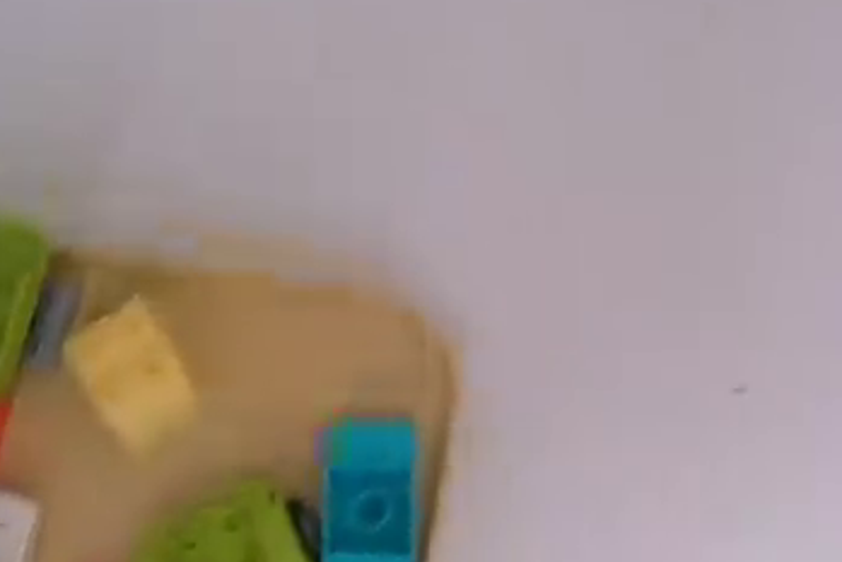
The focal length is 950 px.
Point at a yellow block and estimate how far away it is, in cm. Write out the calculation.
Position in the image: (126, 365)
Endpoints: (100, 322), (168, 430)
Apparent span = sqrt((168 - 100)**2 + (430 - 322)**2) = 128 px
Real span ~ 4.7 cm
Distance = focal length * real span / apparent span = 950 * 4.7 / 128 = 34.9 cm
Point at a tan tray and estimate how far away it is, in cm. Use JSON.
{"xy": [293, 348], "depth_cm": 36.2}
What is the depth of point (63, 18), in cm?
39.0
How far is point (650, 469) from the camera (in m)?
0.35
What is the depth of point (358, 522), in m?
0.33
